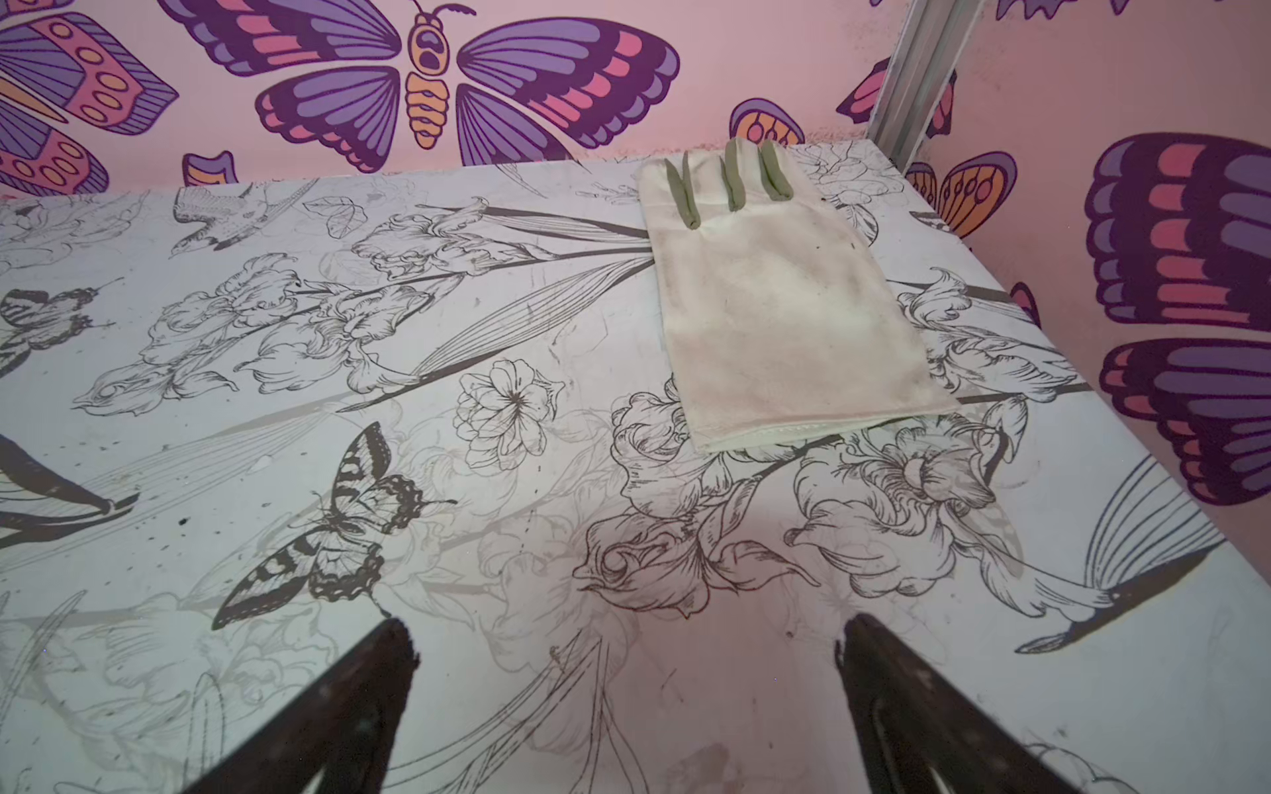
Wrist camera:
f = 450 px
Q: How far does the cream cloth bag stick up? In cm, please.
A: Around 1.6 cm.
